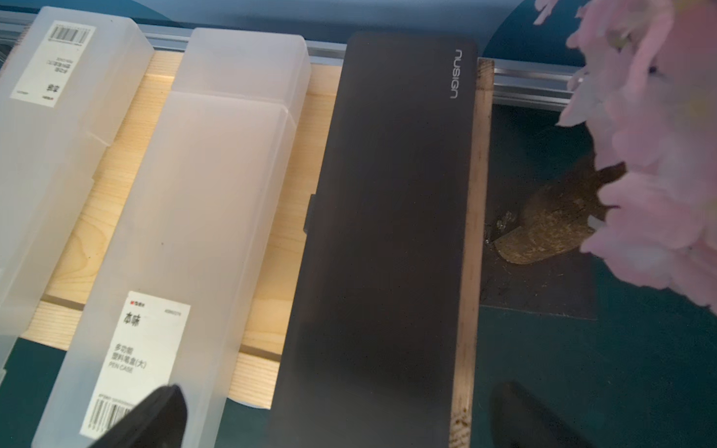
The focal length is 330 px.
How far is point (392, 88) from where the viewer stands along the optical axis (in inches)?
7.36

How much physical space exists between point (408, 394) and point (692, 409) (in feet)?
1.202

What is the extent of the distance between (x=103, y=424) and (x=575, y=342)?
40.2cm

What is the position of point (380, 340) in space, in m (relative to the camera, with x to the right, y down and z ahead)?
(0.009, 0.048, 0.147)

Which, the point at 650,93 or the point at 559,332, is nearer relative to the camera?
the point at 650,93

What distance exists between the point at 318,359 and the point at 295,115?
0.413 feet

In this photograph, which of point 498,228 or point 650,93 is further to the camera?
point 498,228

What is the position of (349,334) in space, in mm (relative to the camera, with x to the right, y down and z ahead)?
(-4, 46, 148)

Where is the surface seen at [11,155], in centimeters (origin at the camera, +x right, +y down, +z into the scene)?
(-19.6, -3.6, 16.8)

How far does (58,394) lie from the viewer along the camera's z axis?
13.6cm

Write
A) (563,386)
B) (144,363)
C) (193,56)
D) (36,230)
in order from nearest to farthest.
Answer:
(144,363), (36,230), (193,56), (563,386)

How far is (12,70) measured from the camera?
18.5 centimetres

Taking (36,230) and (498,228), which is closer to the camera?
(36,230)

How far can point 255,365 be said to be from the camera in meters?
0.156

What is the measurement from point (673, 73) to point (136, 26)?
0.263 m

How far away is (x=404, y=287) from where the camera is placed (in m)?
0.153

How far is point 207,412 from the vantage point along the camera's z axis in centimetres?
13.6

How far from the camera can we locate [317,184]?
0.565 ft

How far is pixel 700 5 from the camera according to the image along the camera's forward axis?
85 millimetres

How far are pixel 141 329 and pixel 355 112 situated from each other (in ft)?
0.486

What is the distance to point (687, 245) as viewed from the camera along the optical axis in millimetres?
101

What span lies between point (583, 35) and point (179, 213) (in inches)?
7.14

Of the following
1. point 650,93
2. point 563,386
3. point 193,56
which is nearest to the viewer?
point 650,93
